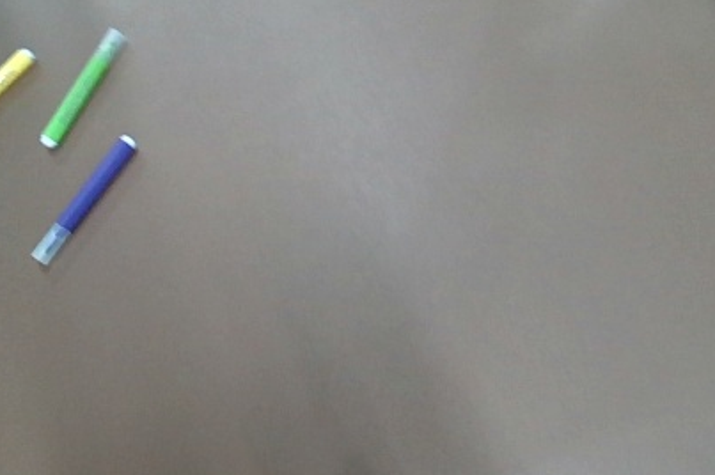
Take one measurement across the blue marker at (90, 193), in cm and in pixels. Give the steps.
True size ≈ 13.2 cm
Edges: (39, 262), (131, 139)
Size in the image = √((131 − 39)² + (262 − 139)²) = 154 px
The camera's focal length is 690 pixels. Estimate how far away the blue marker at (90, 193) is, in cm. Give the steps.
Distance = focal length × true size / size in the image = 690 × 13.2 / 154 = 59.1 cm
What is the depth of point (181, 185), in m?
0.57
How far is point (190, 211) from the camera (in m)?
0.56
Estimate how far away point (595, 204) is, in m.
0.47
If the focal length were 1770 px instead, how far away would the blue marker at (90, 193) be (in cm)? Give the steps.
Distance = focal length × true size / size in the image = 1770 × 13.2 / 154 = 151.7 cm
